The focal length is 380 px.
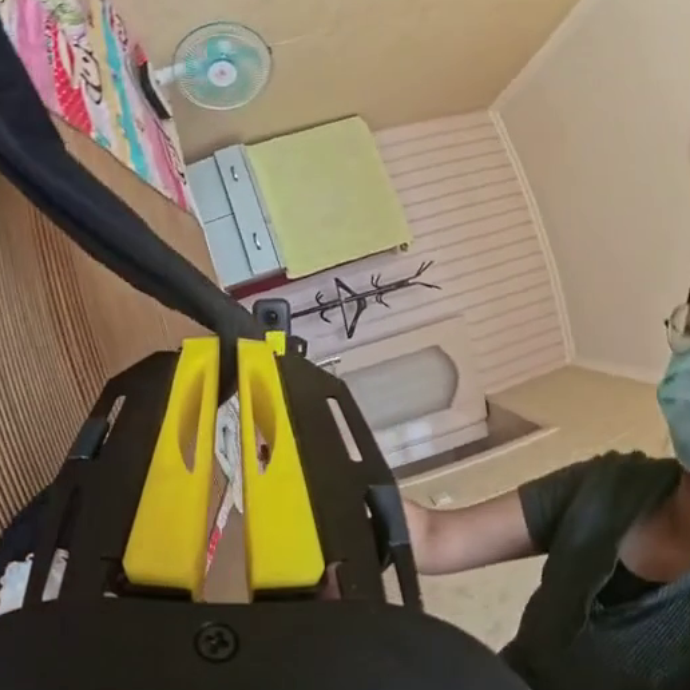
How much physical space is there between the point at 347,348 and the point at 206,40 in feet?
7.603

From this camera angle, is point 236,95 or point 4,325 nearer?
point 4,325

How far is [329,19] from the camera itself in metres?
1.387

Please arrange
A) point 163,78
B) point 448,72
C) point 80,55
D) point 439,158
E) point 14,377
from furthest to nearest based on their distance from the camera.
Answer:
1. point 439,158
2. point 448,72
3. point 163,78
4. point 80,55
5. point 14,377

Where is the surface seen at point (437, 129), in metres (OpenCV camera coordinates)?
(0.920, -1.866, 3.055)

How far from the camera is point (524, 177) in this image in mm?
3127

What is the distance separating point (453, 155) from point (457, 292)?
1191mm

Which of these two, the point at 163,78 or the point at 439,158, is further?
the point at 439,158

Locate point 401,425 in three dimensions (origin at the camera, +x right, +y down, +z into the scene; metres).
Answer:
(0.505, 0.683, 3.241)

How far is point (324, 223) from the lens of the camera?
250.7 centimetres

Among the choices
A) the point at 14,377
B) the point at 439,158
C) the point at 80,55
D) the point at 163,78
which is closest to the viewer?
the point at 14,377

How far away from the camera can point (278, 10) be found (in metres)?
1.210

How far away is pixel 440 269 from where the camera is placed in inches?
123.12

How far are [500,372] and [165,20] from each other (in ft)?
11.119

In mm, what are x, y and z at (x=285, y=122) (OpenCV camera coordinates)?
(-325, -1513, 2295)

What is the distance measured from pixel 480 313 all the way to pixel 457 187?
1078mm

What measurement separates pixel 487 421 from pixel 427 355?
85.1 cm

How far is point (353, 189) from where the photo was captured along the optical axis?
255.9 cm

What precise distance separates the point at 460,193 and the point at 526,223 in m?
0.693

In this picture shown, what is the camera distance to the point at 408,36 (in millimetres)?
1715

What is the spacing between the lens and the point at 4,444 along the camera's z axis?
0.216 meters

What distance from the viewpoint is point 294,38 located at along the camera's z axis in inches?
57.02

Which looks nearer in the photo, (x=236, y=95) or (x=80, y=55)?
(x=80, y=55)
